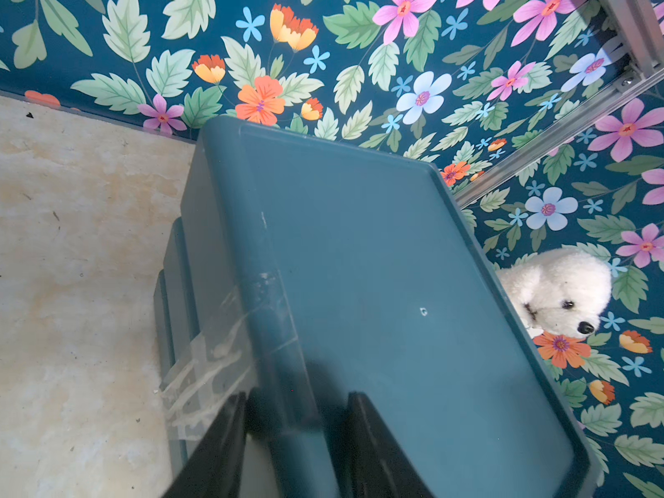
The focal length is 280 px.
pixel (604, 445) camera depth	59 cm
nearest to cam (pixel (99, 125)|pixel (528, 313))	pixel (99, 125)
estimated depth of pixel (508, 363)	18 cm
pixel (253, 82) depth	38 cm
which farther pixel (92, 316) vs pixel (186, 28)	pixel (186, 28)
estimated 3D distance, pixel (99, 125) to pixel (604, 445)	98 cm
